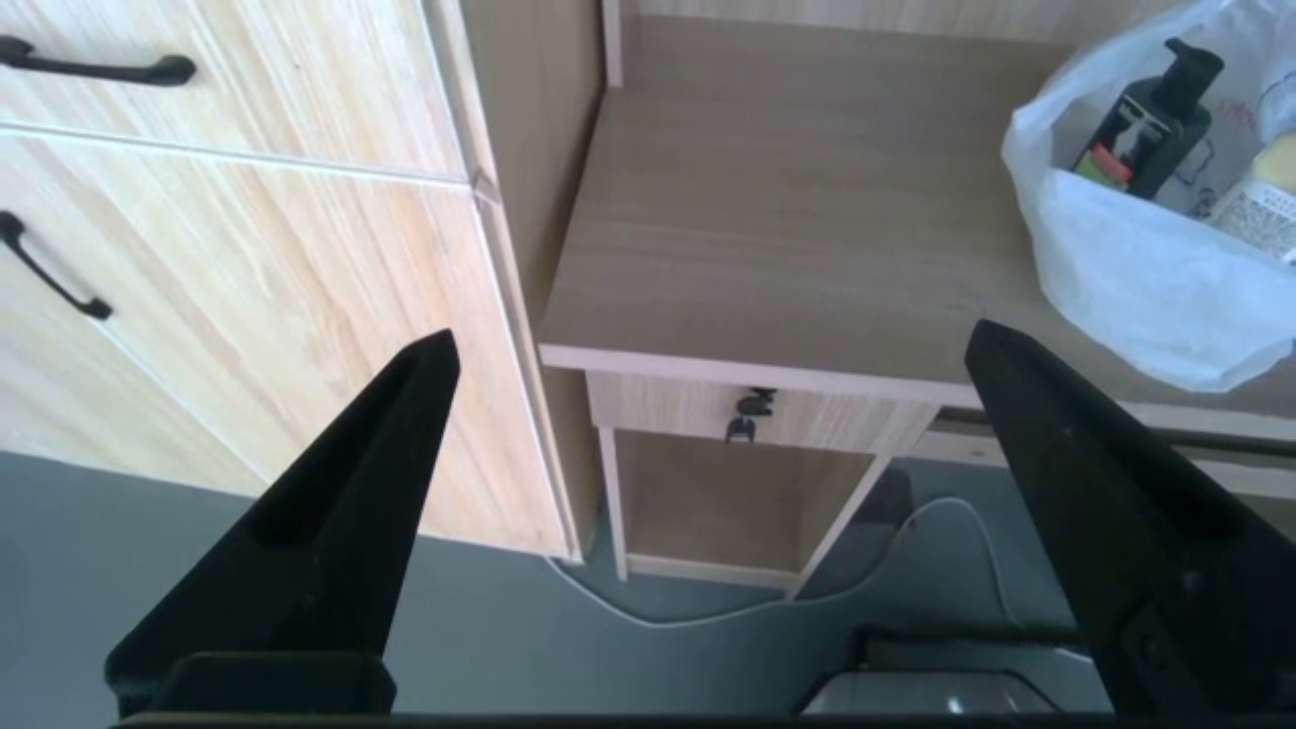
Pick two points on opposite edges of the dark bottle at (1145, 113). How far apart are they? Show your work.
Physical size ≈ 6.5 cm
Endpoints: (1120, 95), (1191, 146)
Apparent size = √((1191 − 1120)² + (146 − 95)²) = 87 px
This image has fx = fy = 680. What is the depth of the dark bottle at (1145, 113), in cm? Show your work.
Depth = focal length × physical size / apparent size = 680 × 6.5 / 87 = 50.8 cm
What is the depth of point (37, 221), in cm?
55.9
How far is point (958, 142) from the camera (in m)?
0.646
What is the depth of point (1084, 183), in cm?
43.3
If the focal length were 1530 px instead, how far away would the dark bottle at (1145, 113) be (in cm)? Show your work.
Depth = focal length × physical size / apparent size = 1530 × 6.5 / 87 = 114.3 cm
